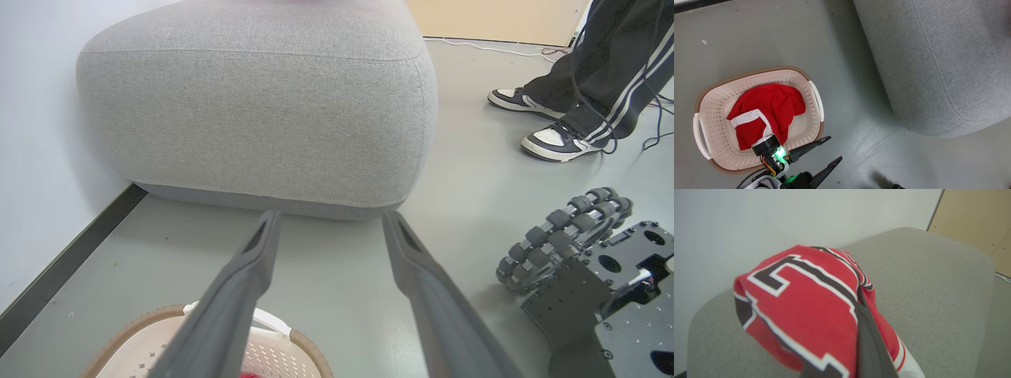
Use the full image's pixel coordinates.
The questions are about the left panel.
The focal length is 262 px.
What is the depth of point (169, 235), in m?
0.517
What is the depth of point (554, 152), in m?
0.675
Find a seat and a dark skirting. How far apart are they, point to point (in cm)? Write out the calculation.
Seat: at (262, 115), depth ≈ 33.3 cm
Dark skirting: at (67, 252), depth ≈ 44.3 cm
Offset in the image plane ≈ 43.8 cm
Depth offset = 44.3 - 33.3 = 11.0 cm
Distance = √(offset in the image plane² + depth offset²) = √(43.8² + 11.0²) = 45.2 cm
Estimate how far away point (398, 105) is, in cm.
31.4
